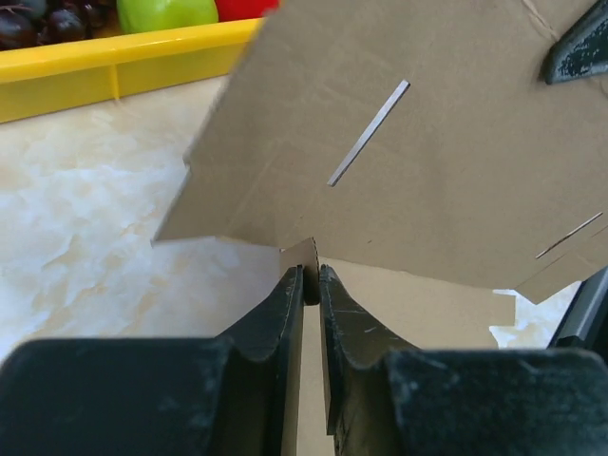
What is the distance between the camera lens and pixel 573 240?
0.799 feet

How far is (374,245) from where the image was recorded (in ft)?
0.719

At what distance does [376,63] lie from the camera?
126 mm

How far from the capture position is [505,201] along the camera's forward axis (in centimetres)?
20.0

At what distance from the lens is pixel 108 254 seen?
24.1 centimetres

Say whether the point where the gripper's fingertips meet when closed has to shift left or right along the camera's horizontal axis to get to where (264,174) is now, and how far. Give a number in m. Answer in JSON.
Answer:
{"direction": "left", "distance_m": 0.019}

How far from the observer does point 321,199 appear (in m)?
0.177

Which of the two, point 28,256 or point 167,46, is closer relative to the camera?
point 28,256

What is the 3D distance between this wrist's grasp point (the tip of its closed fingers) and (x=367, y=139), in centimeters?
6.1

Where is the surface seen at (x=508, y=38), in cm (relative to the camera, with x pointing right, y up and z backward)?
(7.1, 6.8, -13.0)

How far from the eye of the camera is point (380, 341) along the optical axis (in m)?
0.077

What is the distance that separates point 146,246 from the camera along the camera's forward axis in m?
0.252

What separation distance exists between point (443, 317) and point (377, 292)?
0.245 feet

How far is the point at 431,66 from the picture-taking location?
5.25 inches

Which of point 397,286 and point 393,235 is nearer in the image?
point 393,235

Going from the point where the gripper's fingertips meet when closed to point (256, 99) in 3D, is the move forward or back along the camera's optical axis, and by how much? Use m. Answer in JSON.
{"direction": "back", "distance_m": 0.026}

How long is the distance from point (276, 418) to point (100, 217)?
23.0 centimetres

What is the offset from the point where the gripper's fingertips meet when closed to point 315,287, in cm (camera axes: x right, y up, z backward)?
(0.2, -0.2, 1.4)

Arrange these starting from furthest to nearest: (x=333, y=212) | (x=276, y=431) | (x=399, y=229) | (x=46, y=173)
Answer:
(x=46, y=173)
(x=399, y=229)
(x=333, y=212)
(x=276, y=431)

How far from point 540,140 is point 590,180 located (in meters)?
0.055

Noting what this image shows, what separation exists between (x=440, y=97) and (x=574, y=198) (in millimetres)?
120

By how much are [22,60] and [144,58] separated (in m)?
0.068

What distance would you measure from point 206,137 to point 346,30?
0.189ft

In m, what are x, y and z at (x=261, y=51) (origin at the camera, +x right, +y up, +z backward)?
(-0.014, 0.053, -0.111)

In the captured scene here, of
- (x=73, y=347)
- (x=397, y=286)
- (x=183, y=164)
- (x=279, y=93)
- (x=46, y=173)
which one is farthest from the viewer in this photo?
(x=397, y=286)

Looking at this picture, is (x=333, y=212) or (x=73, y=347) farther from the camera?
(x=333, y=212)

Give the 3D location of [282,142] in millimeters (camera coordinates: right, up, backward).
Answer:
(-10, 33, -143)
